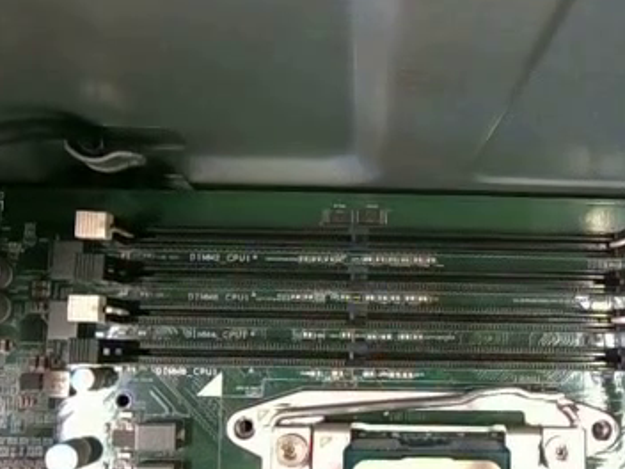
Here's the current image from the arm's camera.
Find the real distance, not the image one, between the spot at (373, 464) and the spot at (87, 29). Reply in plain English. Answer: Roughly 117 millimeters.
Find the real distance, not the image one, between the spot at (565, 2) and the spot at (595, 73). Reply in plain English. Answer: Roughly 25 millimeters.
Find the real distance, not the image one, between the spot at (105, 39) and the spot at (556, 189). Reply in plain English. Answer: Roughly 121 millimeters.
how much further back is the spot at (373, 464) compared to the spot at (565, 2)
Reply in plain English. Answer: Depth difference is 80 millimeters.
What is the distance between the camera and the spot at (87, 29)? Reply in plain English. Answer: 116 millimeters, roughly.
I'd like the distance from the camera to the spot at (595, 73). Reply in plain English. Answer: About 114 millimeters from the camera.
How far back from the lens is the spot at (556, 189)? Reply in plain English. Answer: Roughly 186 millimeters.
